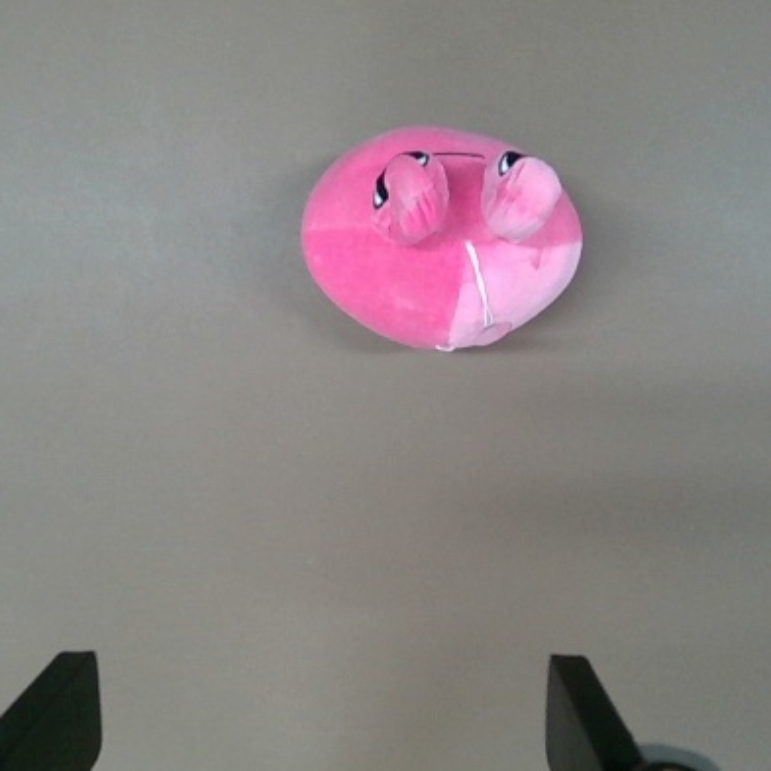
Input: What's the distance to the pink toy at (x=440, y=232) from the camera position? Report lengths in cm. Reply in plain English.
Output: Along the camera's viewing axis, the pink toy at (x=440, y=232) is 46.4 cm out.
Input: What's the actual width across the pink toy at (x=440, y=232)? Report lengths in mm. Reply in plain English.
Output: The real width of the pink toy at (x=440, y=232) is roughly 184 mm.
